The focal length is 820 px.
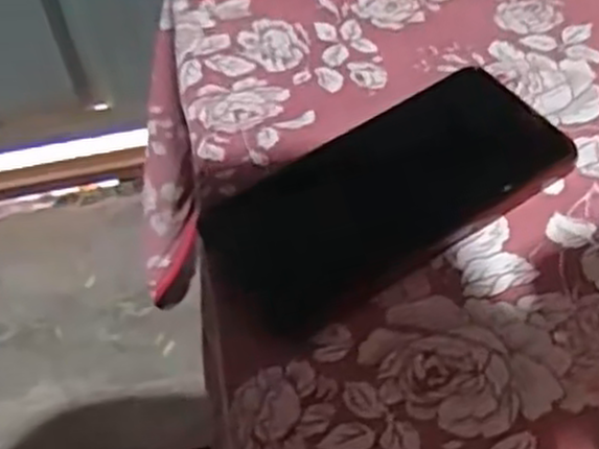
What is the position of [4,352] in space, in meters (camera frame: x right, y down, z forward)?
(-0.468, 0.204, 1.332)

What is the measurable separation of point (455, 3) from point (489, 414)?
0.803ft

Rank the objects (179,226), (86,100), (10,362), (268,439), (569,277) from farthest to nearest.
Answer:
(86,100) > (10,362) > (179,226) > (569,277) > (268,439)

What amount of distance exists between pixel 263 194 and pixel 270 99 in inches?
2.72

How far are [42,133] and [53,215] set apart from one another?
149mm

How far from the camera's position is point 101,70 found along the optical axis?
4.801 feet

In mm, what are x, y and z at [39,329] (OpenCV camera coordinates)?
(-419, 169, 1347)

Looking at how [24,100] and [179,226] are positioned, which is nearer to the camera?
[179,226]

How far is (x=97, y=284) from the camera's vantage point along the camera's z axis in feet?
4.521

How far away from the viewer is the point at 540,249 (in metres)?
0.351

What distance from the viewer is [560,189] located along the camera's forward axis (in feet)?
1.215

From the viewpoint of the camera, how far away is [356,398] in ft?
1.040

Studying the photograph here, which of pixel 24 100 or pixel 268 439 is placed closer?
pixel 268 439

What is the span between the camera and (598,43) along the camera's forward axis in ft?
1.398

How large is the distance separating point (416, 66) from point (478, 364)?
168 mm

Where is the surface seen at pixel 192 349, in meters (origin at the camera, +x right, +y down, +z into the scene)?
(-0.162, 0.190, 1.260)

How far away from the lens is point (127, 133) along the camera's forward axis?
1.491m

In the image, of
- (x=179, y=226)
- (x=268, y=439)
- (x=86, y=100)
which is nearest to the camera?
(x=268, y=439)

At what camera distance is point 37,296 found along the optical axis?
1.391 metres

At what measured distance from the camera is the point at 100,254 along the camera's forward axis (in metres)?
1.401

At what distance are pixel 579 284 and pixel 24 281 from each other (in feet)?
4.008

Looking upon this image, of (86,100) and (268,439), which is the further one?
(86,100)
